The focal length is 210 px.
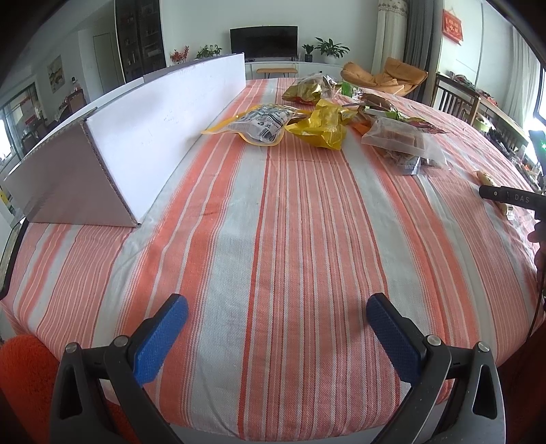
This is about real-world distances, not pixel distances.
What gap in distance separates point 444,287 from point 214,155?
0.250 m

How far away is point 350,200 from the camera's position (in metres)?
0.169

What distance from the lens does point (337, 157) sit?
21.1 cm

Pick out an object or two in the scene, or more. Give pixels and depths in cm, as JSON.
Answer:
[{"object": "long white cardboard box", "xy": [154, 133], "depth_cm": 15.0}]

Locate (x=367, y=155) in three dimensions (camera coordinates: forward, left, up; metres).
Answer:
(0.218, -0.107, 0.094)

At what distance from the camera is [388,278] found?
0.123 meters

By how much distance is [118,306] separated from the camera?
0.108 m

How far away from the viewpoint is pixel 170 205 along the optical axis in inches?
6.58

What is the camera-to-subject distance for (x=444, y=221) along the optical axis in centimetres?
15.4

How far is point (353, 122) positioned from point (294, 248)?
9.74 inches

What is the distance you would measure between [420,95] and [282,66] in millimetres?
1767

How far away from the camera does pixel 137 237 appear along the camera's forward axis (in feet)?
0.476

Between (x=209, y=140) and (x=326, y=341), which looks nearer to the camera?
(x=326, y=341)

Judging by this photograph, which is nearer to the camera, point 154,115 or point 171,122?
point 154,115

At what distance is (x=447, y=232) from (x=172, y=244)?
232 millimetres

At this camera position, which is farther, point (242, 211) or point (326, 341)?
point (242, 211)

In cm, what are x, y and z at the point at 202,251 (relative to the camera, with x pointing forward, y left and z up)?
(13.8, 5.1, -1.1)

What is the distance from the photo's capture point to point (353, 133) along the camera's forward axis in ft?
0.835
